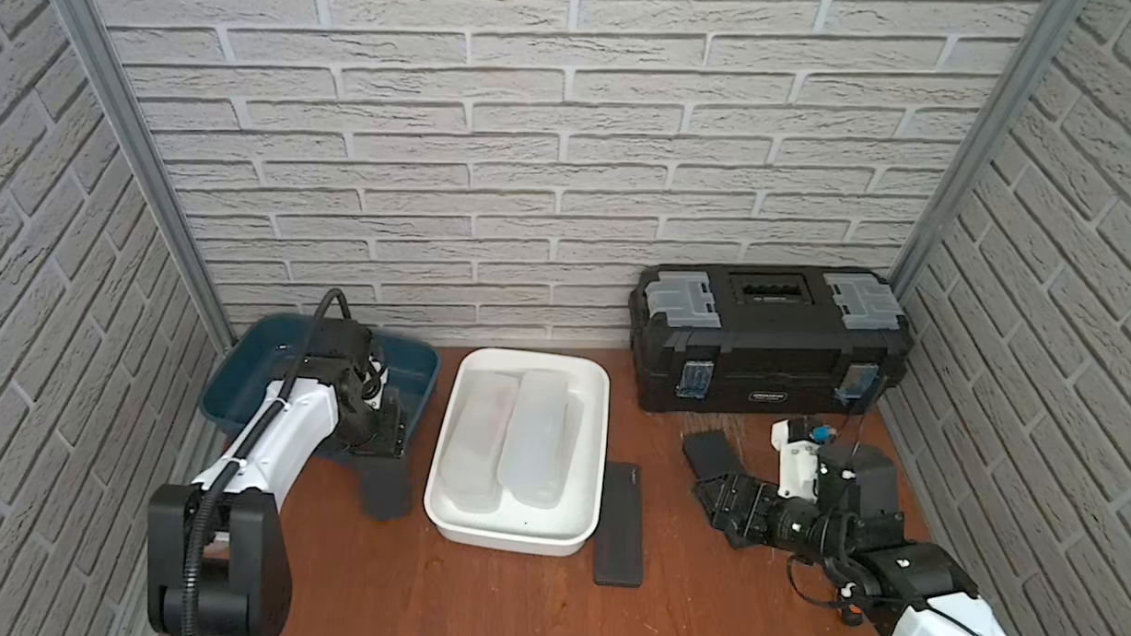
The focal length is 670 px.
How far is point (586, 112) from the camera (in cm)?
94.0
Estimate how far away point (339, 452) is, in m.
0.86
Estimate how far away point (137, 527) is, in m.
0.99
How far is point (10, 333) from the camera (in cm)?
72.7
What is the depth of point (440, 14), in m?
0.84
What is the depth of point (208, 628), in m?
0.51
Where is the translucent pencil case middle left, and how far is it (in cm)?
(477, 436), 99.5 cm
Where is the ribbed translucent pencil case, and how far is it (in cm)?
(540, 465), 97.1 cm
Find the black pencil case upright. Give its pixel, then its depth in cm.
(618, 544), 95.9 cm
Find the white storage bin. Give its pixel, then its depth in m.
(567, 526), 0.980 m
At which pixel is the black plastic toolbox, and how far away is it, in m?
(705, 338), 1.012 m
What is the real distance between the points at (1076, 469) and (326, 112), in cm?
106.4
